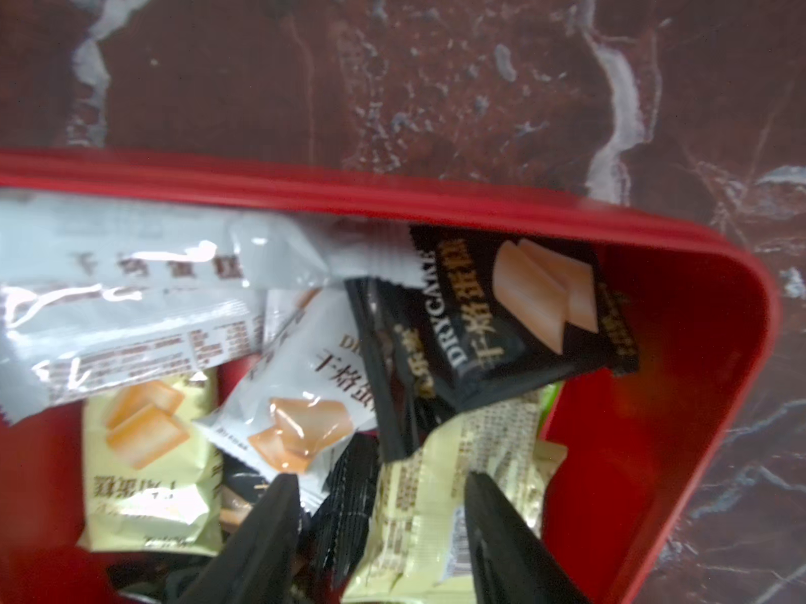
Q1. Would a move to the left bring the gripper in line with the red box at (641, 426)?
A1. No.

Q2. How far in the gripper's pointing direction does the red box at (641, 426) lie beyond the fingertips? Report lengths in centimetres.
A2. Roughly 0.9 centimetres.

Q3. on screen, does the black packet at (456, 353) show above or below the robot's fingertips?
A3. The black packet at (456, 353) appears above the robot's fingertips in the image.

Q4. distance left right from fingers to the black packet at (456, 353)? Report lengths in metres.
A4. Around 0.017 metres to the right.

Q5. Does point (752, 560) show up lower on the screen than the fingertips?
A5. Yes.

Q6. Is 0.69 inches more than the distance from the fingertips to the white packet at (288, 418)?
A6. No.

